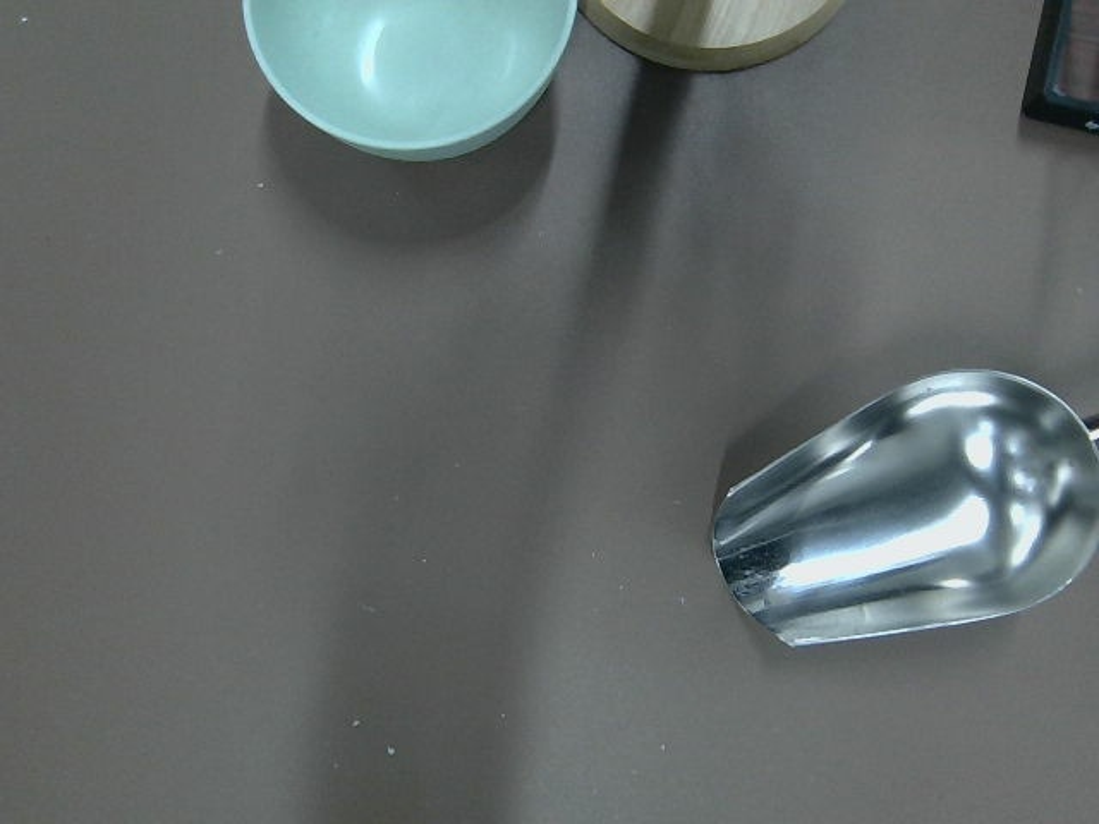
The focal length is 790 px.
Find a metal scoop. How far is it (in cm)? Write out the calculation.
Location: (940, 507)
Edge pixels: (892, 394), (926, 627)
Span in pixels = sqrt((926 - 892)^2 + (627 - 394)^2) = 235 px
True span ≈ 9.7 cm
Depth = focal length * true span / span in pixels = 790 * 9.7 / 235 = 32.6 cm
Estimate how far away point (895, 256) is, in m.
0.358
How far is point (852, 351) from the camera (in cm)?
35.5
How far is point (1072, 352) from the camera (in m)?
0.352
